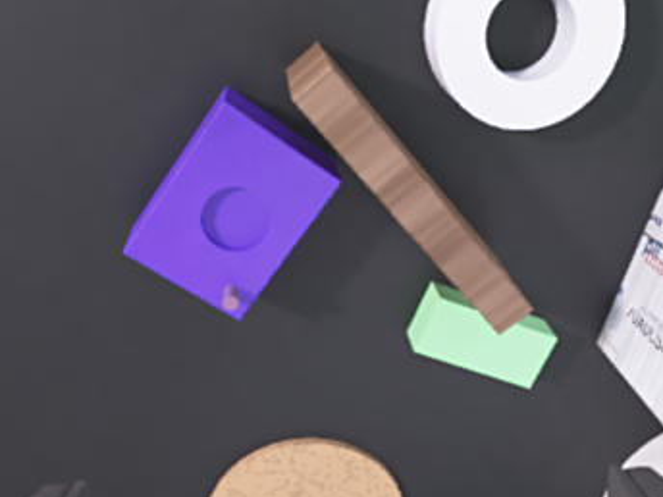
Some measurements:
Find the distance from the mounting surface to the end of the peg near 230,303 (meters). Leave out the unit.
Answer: 0.01
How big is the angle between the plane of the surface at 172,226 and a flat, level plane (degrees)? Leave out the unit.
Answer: 0
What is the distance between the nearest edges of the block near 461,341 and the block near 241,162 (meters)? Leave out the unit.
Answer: 0.06
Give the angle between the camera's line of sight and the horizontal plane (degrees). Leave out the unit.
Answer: 68
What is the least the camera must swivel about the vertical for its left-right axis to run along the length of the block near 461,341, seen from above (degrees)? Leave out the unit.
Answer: 22
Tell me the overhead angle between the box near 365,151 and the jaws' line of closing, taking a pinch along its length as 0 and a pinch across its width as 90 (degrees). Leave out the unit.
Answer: 51
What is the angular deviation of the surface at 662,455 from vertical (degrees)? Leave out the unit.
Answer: 3
